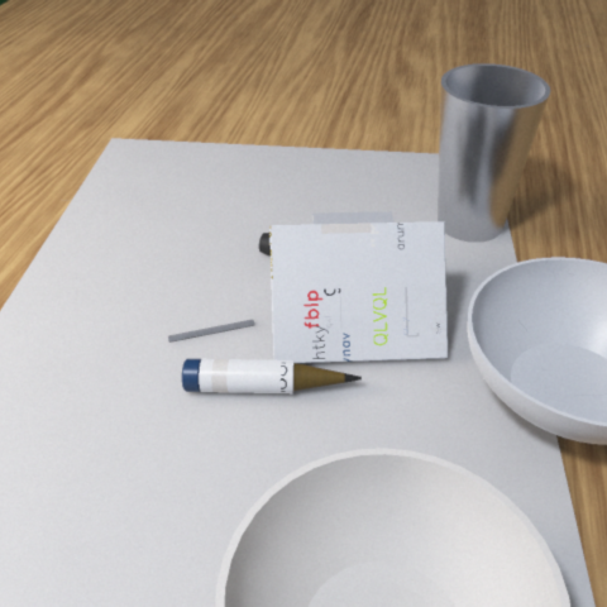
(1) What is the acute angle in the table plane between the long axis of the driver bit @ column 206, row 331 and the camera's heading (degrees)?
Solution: 74
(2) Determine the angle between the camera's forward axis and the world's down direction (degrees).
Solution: 49
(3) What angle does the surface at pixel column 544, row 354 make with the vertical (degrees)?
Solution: 90
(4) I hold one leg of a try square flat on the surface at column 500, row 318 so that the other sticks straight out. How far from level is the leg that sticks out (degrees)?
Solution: 39
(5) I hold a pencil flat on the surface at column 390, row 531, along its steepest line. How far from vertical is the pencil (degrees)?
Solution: 43
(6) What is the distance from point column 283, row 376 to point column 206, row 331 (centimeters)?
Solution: 6.5
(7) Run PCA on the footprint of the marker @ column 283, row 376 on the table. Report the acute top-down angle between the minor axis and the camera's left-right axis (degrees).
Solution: 88
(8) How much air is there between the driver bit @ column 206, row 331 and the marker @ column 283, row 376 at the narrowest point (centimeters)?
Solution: 2.7
